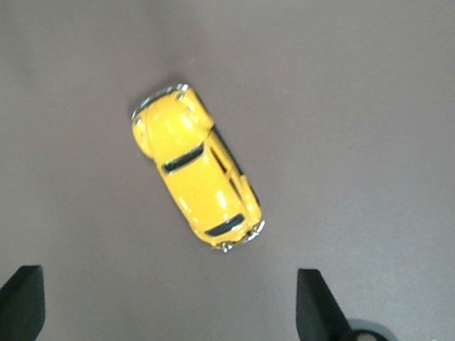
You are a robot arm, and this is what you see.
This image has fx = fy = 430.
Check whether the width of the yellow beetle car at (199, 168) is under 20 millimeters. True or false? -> false
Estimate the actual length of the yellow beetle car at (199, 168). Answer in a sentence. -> It's 105 millimeters long.
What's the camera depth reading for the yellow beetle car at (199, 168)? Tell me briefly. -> Roughly 248 millimeters.
